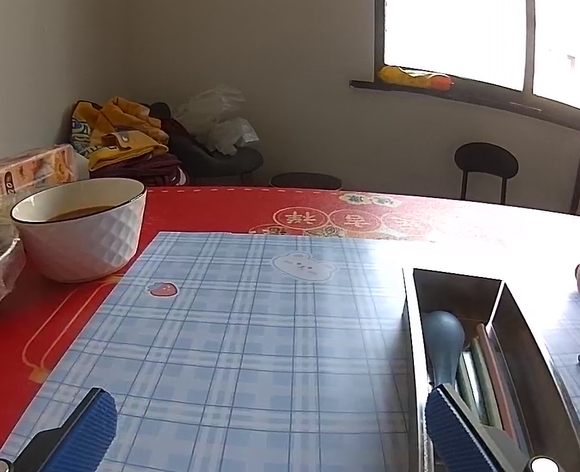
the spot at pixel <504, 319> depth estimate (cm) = 26.7
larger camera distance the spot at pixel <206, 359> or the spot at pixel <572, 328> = spot at pixel <572, 328>
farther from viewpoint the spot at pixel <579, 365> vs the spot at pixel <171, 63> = spot at pixel <171, 63>
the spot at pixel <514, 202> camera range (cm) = 135.9
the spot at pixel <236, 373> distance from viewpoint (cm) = 23.5
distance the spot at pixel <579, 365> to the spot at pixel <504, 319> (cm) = 8.3
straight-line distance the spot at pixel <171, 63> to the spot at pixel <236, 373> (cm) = 124.5
